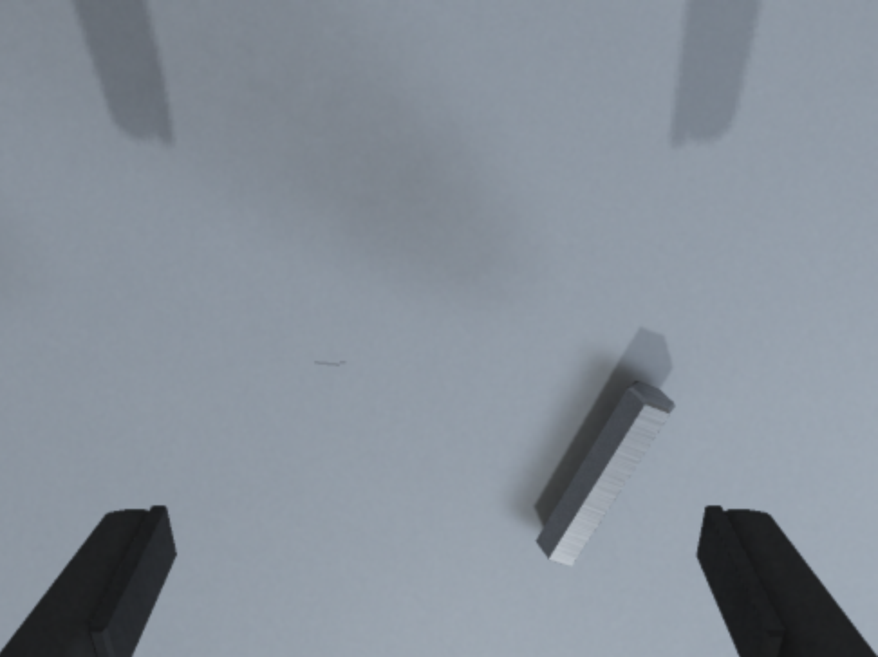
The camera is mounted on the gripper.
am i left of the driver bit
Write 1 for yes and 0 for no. 1
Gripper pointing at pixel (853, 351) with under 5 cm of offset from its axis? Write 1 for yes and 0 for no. 0
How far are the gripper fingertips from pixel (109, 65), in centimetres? 8.7
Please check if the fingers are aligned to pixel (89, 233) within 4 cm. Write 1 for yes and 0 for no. 0
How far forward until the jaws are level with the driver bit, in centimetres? 2.9
